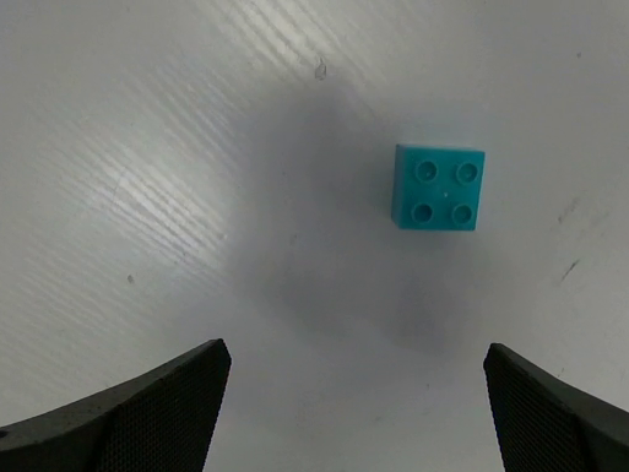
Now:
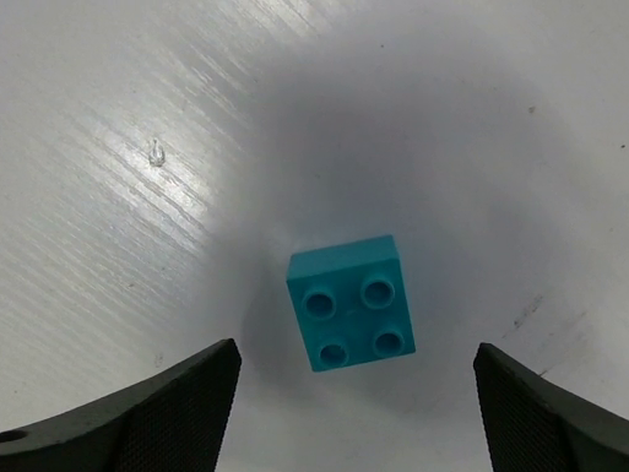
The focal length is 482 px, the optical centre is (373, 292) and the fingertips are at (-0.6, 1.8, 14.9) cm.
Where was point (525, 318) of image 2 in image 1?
[566, 216]
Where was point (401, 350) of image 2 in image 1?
[468, 223]
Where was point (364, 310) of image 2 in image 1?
[455, 183]
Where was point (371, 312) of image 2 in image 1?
[458, 186]
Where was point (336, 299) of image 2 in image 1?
[439, 170]
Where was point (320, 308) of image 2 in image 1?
[427, 173]
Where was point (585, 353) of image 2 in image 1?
[606, 248]
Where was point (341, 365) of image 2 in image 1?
[424, 226]
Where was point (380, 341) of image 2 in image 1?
[458, 210]
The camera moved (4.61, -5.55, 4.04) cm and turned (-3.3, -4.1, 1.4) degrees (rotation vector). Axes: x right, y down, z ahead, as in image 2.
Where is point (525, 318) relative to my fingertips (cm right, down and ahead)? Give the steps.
Match in image 1: (566, 216)
Lens distortion: small
Corrected for the turn = (566, 216) rotated by (3.3, 4.1, -1.4) degrees = (607, 179)
Parallax in y = 179 − 318 = -139 px
Pixels from centre = 179 − 292 = -113 px
Depth = (focal length × move down − pixels from centre × move ahead) ÷ parallax = (482 × (-5.55) − (-113) × 4.04) ÷ (-139) = (-2675.1 − (-456.52)) ÷ (-139) = -2218.58 ÷ (-139) = 16.0 cm
Right of the camera = (x − centre x) × depth ÷ focal length = (525 − 373) × 16.0 ÷ 482 = 5.0 cm
Down from the camera = (y − centre y) × depth ÷ focal length = (318 − 292) × 16.0 ÷ 482 = 0.9 cm
From the fingertips = (right, down, depth) − fingertips = (5.0, 0.9, 16.0) − (-0.6, 1.8, 14.9) = (5.6, -0.9, 1.1) cm
Would the fingertips close on that exact spot? no
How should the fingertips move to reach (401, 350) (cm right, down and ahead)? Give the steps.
Match in image 1: (468, 223)
Lens distortion: small
Corrected for the turn = (468, 223) rotated by (3.3, 4.1, -1.4) degrees = (503, 190)
Parallax in y = 190 − 350 = -160 px
Pixels from centre = 190 − 292 = -102 px
Depth = (focal length × move down − pixels from centre × move ahead) ÷ parallax = (482 × (-5.55) − (-102) × 4.04) ÷ (-160) = (-2675.1 − (-412.08)) ÷ (-160) = -2263.02 ÷ (-160) = 14.1 cm
Right of the camera = (x − centre x) × depth ÷ focal length = (401 − 373) × 14.1 ÷ 482 = 0.8 cm
Down from the camera = (y − centre y) × depth ÷ focal length = (350 − 292) × 14.1 ÷ 482 = 1.7 cm
From the fingertips = (right, down, depth) − fingertips = (0.8, 1.7, 14.1) − (-0.6, 1.8, 14.9) = (1.4, -0.1, -0.8) cm
Would the fingertips close on that exact spot? yes
